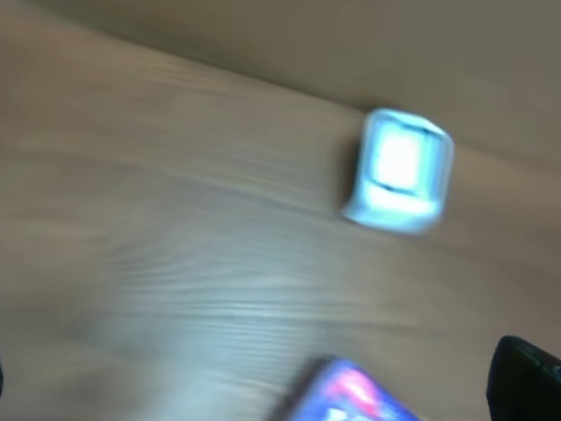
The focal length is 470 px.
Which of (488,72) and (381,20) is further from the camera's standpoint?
(488,72)

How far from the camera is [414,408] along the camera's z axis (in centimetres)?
56.2

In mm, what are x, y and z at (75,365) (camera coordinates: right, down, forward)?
(-212, 161, 465)

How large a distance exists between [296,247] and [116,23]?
1.231 feet

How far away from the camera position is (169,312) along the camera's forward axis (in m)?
0.509

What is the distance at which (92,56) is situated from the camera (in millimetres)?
571

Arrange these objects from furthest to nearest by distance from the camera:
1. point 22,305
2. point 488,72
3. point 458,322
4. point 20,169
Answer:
point 458,322
point 488,72
point 20,169
point 22,305

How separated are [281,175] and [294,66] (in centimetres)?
14.8

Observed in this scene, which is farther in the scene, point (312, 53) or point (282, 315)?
point (312, 53)

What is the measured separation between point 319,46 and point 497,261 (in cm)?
37.6

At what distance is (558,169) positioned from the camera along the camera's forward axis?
73.1 cm

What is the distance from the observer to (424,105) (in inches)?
25.55

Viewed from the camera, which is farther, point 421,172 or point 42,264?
point 421,172

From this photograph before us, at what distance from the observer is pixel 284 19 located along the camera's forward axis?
1.793 feet

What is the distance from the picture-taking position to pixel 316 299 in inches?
22.32

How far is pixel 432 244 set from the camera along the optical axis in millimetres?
639

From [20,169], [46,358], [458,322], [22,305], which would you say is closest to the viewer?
[46,358]

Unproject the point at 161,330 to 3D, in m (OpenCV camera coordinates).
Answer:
(-0.131, 0.131, 0.502)

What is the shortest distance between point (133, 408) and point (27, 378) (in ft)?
1.462

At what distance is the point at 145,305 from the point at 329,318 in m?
0.217

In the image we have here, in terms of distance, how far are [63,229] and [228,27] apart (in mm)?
316

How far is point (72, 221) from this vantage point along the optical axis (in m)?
0.505

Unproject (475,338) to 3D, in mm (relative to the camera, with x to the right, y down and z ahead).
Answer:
(246, 162, 617)
